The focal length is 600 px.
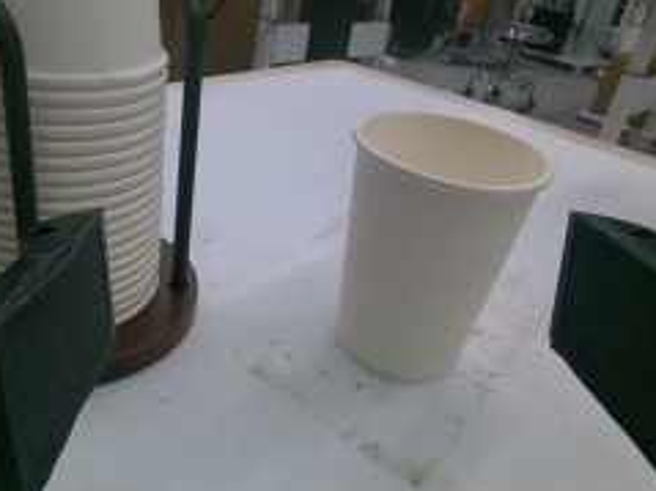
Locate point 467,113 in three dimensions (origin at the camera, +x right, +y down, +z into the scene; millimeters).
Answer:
(143, -136, 625)

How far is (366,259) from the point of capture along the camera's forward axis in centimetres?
22.4

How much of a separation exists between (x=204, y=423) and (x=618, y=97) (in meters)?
2.73

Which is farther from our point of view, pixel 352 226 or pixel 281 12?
pixel 281 12

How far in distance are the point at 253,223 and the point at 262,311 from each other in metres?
0.08

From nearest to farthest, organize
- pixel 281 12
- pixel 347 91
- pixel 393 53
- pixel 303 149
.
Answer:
pixel 303 149 < pixel 347 91 < pixel 281 12 < pixel 393 53

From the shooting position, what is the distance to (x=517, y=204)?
201mm

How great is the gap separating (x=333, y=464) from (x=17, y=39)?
159 millimetres

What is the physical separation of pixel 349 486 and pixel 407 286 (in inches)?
2.80

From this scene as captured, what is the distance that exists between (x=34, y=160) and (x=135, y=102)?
3.7 centimetres

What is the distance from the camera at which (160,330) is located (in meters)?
0.23

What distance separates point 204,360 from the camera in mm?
231

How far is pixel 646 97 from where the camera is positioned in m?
2.65

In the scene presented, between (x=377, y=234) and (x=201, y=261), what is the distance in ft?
0.36

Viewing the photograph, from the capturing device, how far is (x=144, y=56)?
0.18m

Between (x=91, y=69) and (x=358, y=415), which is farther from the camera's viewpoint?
(x=358, y=415)

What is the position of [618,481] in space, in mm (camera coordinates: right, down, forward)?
(102, 83, 219)

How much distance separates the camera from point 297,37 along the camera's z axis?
7.694 feet

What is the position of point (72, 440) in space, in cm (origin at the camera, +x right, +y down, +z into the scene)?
(-8.3, 6.3, 18.7)

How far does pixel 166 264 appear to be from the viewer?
26.2 cm

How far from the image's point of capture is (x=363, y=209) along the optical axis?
0.22m

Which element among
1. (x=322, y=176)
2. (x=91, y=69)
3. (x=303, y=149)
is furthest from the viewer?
(x=303, y=149)
